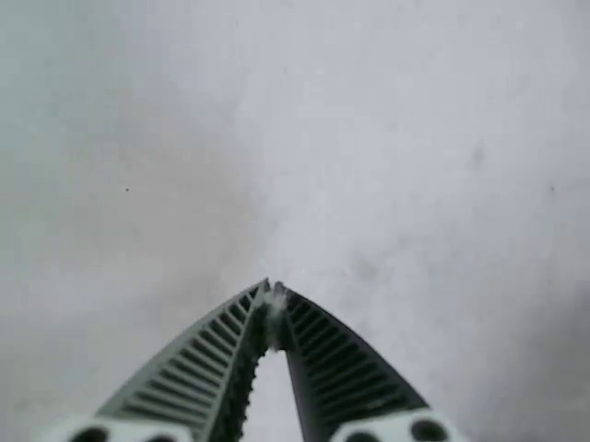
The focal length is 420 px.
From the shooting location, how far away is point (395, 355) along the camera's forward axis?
5.82 inches

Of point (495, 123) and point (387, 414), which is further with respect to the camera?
point (495, 123)

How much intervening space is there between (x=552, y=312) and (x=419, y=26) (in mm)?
112

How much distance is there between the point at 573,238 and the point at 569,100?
49 mm

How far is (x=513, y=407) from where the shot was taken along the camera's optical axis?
0.493 ft

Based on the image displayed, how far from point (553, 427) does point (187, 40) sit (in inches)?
7.46

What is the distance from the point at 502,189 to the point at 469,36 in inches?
2.17

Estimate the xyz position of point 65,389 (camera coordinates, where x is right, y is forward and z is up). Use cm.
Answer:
(-7.8, 14.2, -5.8)

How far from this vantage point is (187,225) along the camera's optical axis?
14.3 cm

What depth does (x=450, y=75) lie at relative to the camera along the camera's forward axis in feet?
0.48

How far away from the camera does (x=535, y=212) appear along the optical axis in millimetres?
149

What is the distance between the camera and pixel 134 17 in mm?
141

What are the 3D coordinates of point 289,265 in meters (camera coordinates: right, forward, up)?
(-0.002, 0.145, -0.015)

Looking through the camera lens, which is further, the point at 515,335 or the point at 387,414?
the point at 515,335

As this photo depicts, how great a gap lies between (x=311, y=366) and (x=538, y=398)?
0.11 m

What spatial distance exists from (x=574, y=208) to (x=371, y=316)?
0.272 ft

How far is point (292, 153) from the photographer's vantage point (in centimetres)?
14.5

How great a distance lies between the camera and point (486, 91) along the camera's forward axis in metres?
0.15

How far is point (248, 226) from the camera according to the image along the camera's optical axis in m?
0.14

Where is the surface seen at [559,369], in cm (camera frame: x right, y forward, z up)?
(9.6, 15.1, -5.4)
